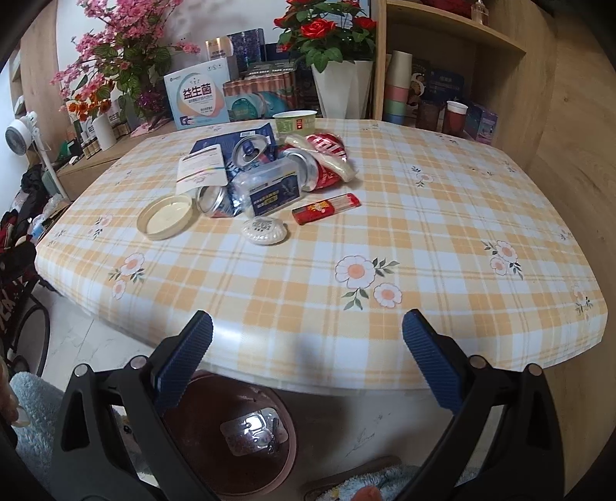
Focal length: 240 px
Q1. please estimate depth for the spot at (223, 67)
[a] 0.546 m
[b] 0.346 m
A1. a

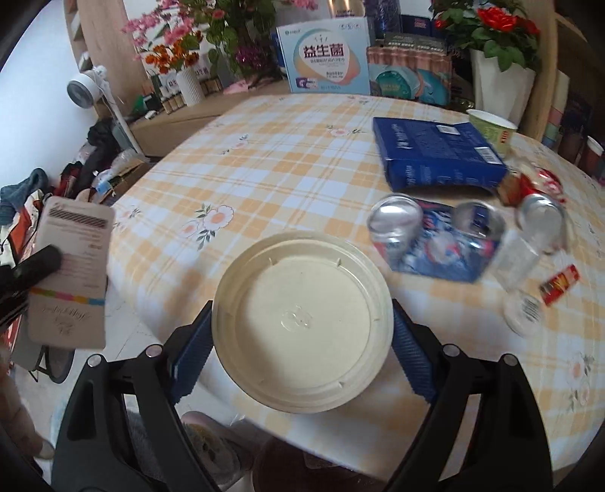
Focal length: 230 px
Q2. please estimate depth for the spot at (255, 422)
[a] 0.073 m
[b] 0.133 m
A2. b

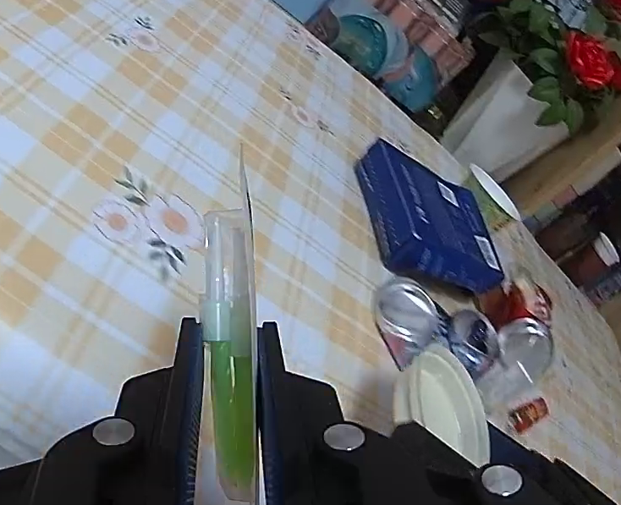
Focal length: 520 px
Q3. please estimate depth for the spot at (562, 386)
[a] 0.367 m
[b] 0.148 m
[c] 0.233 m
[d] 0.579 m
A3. d

